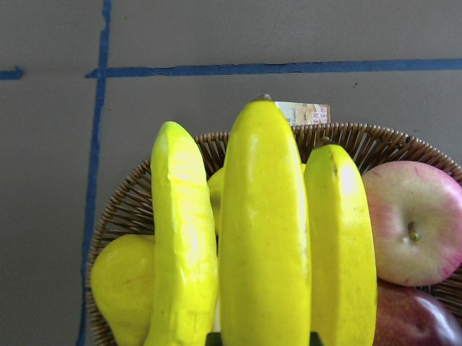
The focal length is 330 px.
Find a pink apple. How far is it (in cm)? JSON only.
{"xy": [414, 198], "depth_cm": 20.3}
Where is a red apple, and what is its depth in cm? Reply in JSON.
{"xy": [413, 318], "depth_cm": 20.7}
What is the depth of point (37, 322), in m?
0.312
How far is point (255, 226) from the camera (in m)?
0.126
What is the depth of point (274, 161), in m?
0.135
